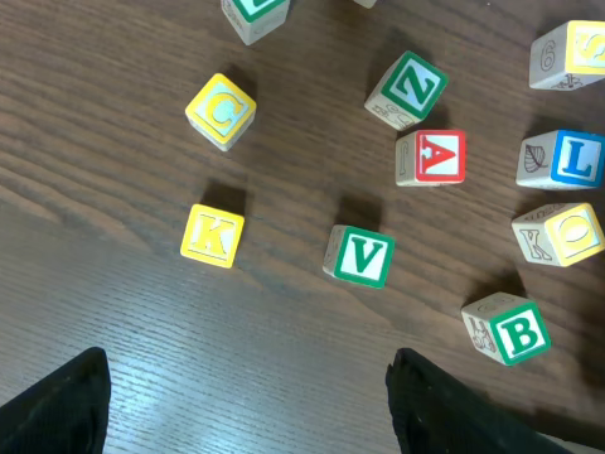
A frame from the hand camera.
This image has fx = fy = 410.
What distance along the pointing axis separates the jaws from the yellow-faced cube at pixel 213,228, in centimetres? 13.3 centimetres
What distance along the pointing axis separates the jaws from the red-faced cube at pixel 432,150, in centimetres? 15.5 centimetres
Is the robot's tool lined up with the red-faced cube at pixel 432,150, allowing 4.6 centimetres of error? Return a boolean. false
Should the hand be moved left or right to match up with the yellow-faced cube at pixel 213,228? left
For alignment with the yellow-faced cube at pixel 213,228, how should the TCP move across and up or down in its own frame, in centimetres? 1.8 centimetres to the left and 2.9 centimetres down
